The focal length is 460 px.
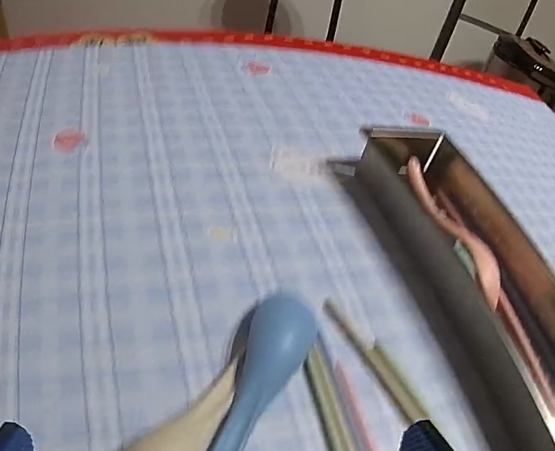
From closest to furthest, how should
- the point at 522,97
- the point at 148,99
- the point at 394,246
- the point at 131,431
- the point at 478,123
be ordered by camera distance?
the point at 131,431
the point at 394,246
the point at 148,99
the point at 478,123
the point at 522,97

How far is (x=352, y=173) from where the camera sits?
15.05 inches

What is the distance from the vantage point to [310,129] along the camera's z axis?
41.6cm

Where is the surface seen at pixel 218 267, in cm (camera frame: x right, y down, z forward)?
(-3.6, 2.5, 27.8)

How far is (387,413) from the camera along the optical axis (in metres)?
0.236

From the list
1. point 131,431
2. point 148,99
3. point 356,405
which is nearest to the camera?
point 131,431

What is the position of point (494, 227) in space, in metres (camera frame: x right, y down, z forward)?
(0.179, -0.004, 0.351)

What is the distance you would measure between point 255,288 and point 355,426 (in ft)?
0.331

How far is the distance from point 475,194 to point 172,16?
1.085 meters

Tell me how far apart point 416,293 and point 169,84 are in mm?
290

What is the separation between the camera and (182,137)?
1.191 ft

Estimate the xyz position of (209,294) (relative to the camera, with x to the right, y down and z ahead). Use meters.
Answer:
(-0.040, 0.040, 0.263)

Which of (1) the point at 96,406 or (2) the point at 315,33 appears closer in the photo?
(1) the point at 96,406

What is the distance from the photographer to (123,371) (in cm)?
21.6

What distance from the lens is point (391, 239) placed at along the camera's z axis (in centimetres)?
33.7

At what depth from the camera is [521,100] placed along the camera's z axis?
67.5 centimetres

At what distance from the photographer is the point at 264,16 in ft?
4.182

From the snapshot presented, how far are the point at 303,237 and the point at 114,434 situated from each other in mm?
179

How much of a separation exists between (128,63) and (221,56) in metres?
0.105

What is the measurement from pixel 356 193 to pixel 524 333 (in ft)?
0.561

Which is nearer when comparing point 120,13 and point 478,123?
point 478,123

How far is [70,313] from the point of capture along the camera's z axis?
0.230 meters

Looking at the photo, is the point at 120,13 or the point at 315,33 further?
the point at 315,33
